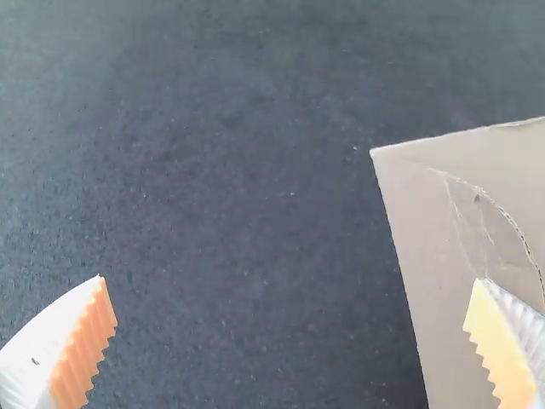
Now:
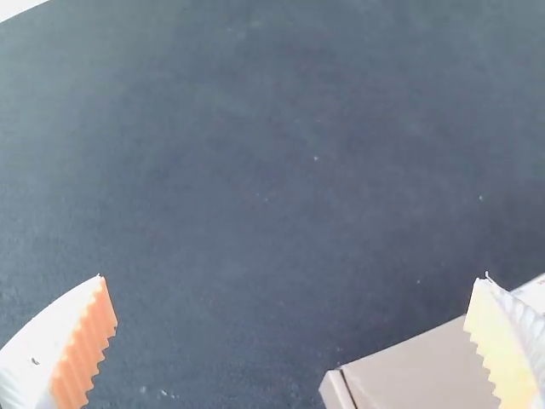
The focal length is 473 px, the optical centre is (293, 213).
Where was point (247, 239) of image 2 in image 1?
[270, 244]
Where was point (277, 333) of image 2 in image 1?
[309, 365]
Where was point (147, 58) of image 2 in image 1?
[144, 20]
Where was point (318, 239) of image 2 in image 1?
[357, 246]
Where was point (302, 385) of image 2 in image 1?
out of view
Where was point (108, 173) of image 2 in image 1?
[94, 157]
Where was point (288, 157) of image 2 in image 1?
[317, 142]
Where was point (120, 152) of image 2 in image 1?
[109, 130]
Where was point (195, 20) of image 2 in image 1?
out of view
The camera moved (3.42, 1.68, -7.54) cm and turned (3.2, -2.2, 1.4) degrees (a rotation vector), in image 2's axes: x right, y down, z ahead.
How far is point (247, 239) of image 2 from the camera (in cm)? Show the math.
Same point in image 1: (270, 244)
Lens distortion: small
Corrected for the turn = (270, 244) rotated by (-3.2, 2.2, -1.4) degrees = (289, 271)
Disparity in x = 289 - 247 = 42 px
Pixels from centre = 289 - 293 = -4 px
Depth = (focal length × move right - pixels from centre × move ahead) / disparity = (473 × 3.42 - (-4) × (-7.54)) / 42 = (1617.66 - 30.16) / 42 = 1587.5 / 42 = 37.8 cm
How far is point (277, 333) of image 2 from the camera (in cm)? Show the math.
Same point in image 1: (309, 365)
Lens distortion: too large to triangulate
Depth ≈ 33.6 cm
